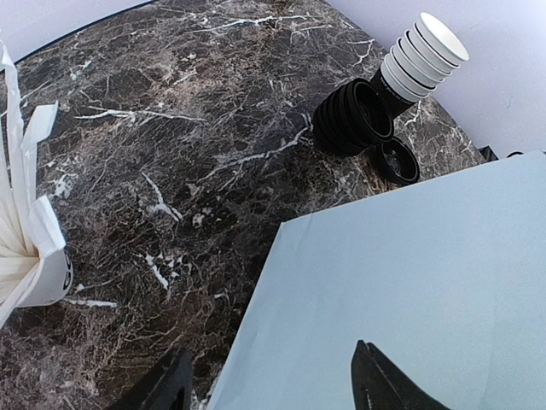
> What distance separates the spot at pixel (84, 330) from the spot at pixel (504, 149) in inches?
36.6 in
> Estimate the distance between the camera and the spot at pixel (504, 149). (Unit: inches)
23.3 in
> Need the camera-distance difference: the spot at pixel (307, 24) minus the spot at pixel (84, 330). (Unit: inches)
11.8 in
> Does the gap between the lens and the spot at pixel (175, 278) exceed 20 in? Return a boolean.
False
